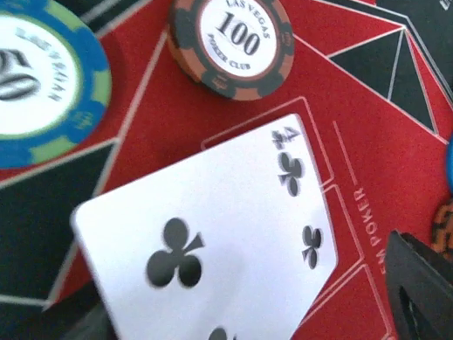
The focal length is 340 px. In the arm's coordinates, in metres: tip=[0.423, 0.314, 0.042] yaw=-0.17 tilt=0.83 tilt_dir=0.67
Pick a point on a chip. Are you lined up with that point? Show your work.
Chip: pixel (54, 68)
Going straight down, the gripper lands at: (245, 242)
Error right in the image ≈ -0.057 m
Error up in the image ≈ 0.045 m
Image right, in the arm's axes = (cos(yaw), sin(yaw)) = (cos(-0.17), sin(-0.17)) = (0.986, -0.169)
Image up, in the arm's axes = (-sin(yaw), cos(yaw)) = (0.169, 0.986)
Move = error right × image right + error up × image up = -0.057 × (0.986, -0.169) + 0.045 × (0.169, 0.986) = (-0.049, 0.054) m
Goal = tip + move = (0.423, 0.314) + (-0.049, 0.054) = (0.374, 0.368) m
Length of the move = √((-0.049)² + 0.054²) = 0.073 m
Lined up (within 0.02 m)? 0.073 ≥ 0.02, so no
